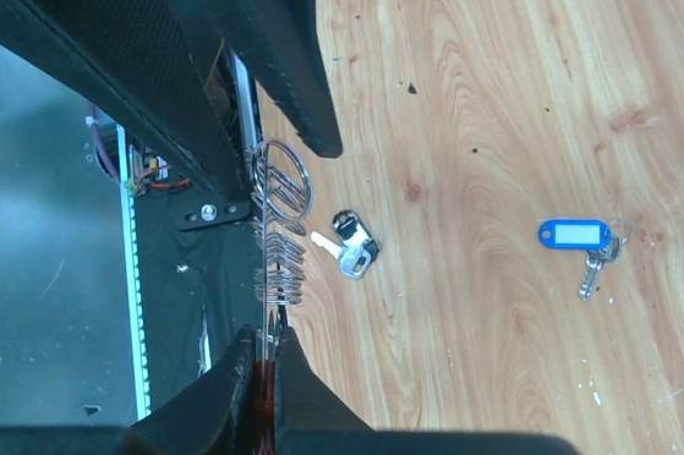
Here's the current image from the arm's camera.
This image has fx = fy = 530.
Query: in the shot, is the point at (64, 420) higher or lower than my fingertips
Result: Lower.
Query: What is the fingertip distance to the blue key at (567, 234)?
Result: About 12.5 inches.
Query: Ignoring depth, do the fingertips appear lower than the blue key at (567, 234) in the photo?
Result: Yes.
